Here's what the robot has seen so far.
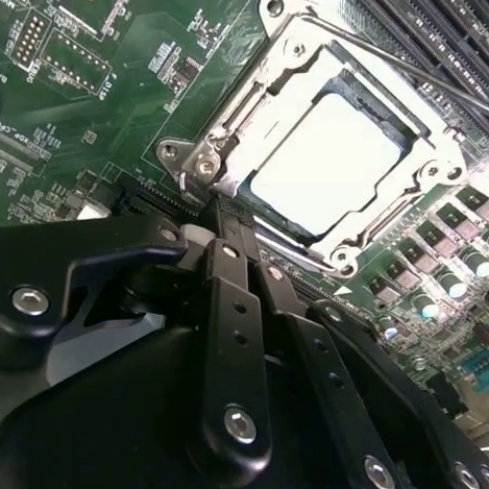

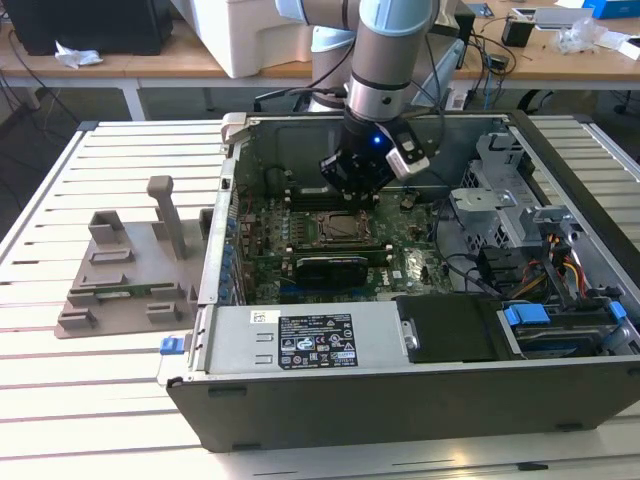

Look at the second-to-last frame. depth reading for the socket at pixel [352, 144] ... 0.142 m.
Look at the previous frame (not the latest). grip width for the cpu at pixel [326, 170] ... 0.044 m.
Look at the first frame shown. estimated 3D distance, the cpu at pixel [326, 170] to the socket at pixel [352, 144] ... 0.012 m.
